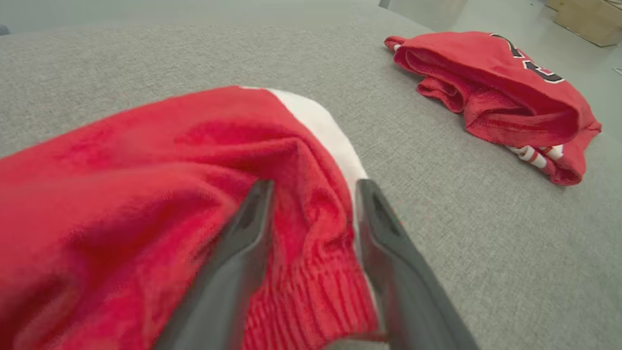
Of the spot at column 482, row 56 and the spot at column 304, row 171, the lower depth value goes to the spot at column 304, row 171.
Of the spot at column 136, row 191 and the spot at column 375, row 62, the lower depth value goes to the spot at column 136, row 191.
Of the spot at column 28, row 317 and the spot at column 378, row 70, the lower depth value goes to the spot at column 28, row 317.
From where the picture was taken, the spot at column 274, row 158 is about 11cm away.
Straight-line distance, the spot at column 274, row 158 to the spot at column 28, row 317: 8cm.
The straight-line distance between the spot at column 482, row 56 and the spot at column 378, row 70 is 10cm.
